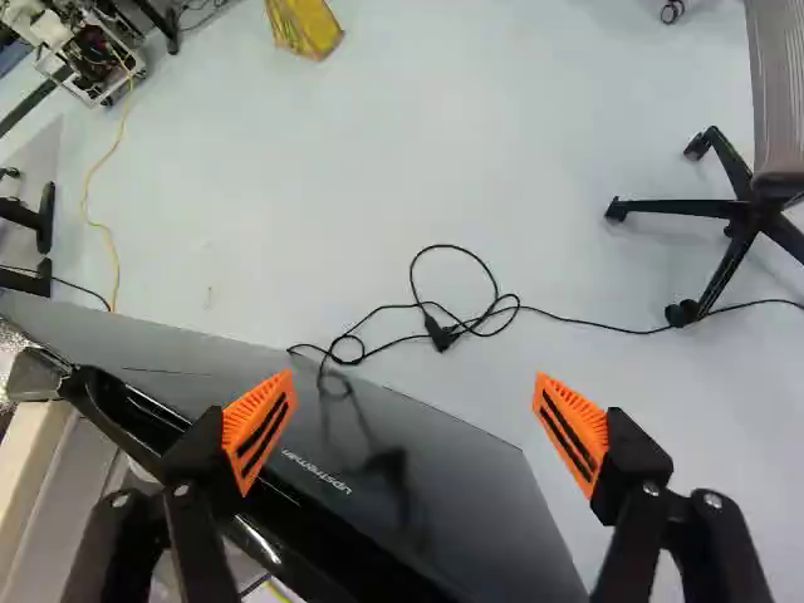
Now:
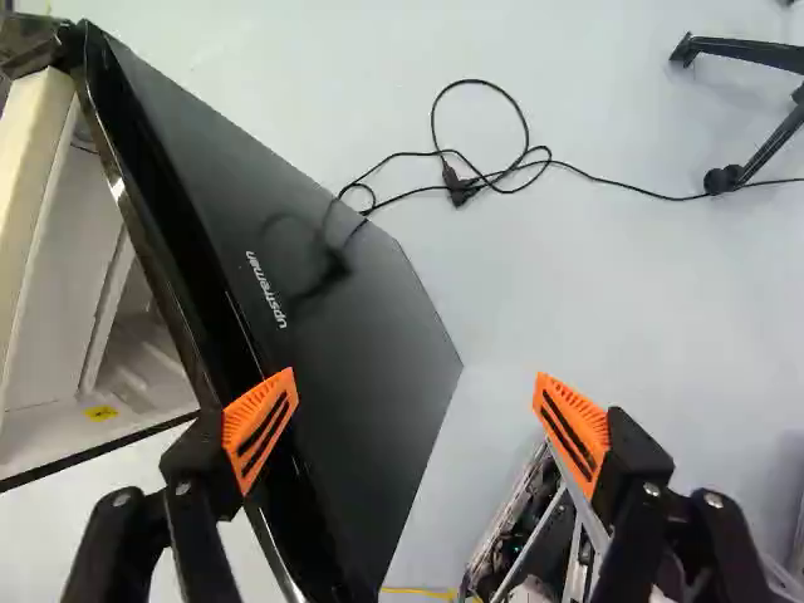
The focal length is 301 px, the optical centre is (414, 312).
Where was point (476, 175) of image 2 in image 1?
[456, 322]
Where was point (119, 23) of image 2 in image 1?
[145, 207]
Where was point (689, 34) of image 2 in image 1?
[616, 198]
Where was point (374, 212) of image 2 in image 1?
[365, 360]
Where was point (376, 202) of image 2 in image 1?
[365, 351]
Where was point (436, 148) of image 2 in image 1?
[417, 301]
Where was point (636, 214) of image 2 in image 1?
[610, 348]
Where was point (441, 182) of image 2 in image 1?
[424, 331]
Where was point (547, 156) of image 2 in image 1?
[516, 302]
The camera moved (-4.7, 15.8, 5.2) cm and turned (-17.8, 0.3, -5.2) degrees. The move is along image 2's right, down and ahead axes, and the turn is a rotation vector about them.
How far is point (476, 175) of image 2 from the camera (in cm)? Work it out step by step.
Match in image 1: (456, 322)
Lens distortion: small
Corrected for the turn = (456, 322) rotated by (17.8, -0.3, 5.2) degrees = (459, 230)
Parallax in y = 230 − 175 = 55 px
Pixels from centre = 230 − 312 = -82 px
Depth = (focal length × move down − pixels from centre × move ahead) ÷ parallax = (301 × 15.8 − (-82) × 5.2) ÷ 55 = (4755.8 − (-426.4)) ÷ 55 = 5182.2 ÷ 55 = 94.2 cm
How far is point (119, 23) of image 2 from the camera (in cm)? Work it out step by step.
Match in image 1: (145, 207)
Lens distortion: too large to triangulate
Depth by eye ≈ 127.1 cm
